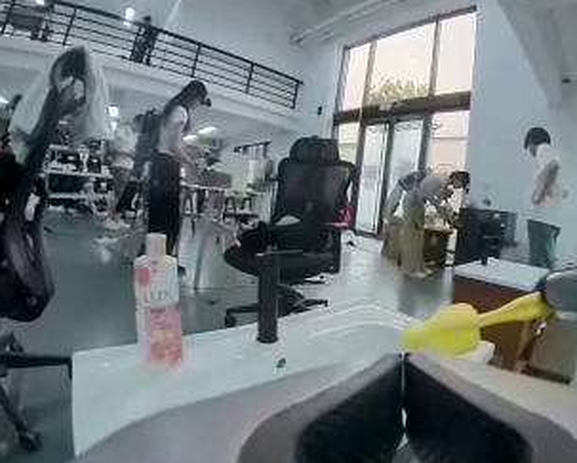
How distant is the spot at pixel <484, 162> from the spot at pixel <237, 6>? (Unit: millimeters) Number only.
5435
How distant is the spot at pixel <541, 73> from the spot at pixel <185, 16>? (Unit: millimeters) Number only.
5838
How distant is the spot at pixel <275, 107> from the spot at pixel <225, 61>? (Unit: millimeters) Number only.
1403
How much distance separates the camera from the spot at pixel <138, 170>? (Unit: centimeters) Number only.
239.3
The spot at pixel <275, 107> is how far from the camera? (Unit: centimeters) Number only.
615.7
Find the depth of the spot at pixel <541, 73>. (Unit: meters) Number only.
1.815
